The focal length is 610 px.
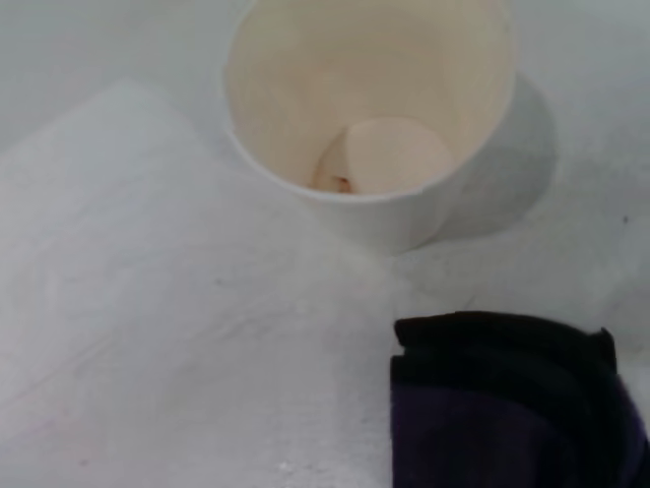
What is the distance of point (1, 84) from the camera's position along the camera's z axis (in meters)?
0.253

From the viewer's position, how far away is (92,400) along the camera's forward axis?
0.204 meters

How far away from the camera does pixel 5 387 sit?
0.210m

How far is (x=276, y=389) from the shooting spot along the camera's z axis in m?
0.195

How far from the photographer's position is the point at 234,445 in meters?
0.192

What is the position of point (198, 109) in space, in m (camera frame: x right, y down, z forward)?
(-0.051, -0.052, 0.234)

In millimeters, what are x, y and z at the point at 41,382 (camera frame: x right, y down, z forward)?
(-98, 46, 208)

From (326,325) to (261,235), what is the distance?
40mm

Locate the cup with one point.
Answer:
(371, 122)

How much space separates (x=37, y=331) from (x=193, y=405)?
6.3cm

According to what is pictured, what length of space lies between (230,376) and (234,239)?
0.047m

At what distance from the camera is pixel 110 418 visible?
201 mm

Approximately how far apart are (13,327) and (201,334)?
68mm

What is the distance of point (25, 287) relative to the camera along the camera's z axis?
0.220 metres

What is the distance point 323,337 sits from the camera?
0.198 metres
